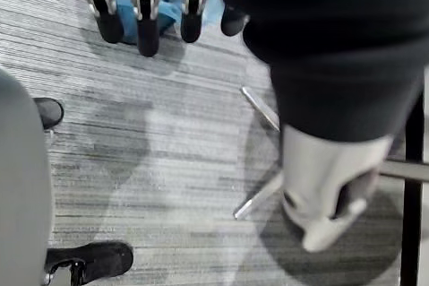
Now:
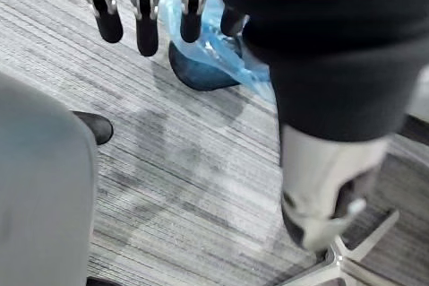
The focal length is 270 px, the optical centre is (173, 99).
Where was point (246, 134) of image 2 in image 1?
[195, 74]
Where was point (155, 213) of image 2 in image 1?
[132, 170]
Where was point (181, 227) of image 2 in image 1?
[159, 174]
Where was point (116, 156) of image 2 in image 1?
[76, 131]
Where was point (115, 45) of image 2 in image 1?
[34, 22]
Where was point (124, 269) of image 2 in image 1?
[118, 227]
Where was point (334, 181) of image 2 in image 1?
on the gripper
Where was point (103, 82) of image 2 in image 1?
[36, 64]
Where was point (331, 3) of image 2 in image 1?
on the gripper
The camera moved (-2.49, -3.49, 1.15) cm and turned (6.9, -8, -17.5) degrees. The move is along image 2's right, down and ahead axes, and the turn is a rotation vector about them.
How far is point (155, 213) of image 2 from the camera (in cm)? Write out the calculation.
In image 1: (132, 170)
Lens distortion: small
With the camera's turn undone = (132, 170) rotated by (-6.9, 8, 17.5) degrees = (144, 194)
Parallax in y = 194 − 213 = -19 px
Pixels from centre = 194 − 99 = 95 px
Depth = (focal length × move down − pixels from centre × move ahead) ÷ parallax = (270 × (-3.49) − 95 × 1.15) ÷ (-19) = (-942.3 − 109.25) ÷ (-19) = -1051.55 ÷ (-19) = 55.3 cm
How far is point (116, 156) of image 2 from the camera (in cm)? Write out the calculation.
In image 1: (76, 131)
Lens distortion: small
With the camera's turn undone = (76, 131) rotated by (-6.9, 8, 17.5) degrees = (105, 138)
Parallax in y = 138 − 156 = -18 px
Pixels from centre = 138 − 99 = 39 px
Depth = (focal length × move down − pixels from centre × move ahead) ÷ parallax = (270 × (-3.49) − 39 × 1.15) ÷ (-18) = (-942.3 − 44.85) ÷ (-18) = -987.15 ÷ (-18) = 54.8 cm
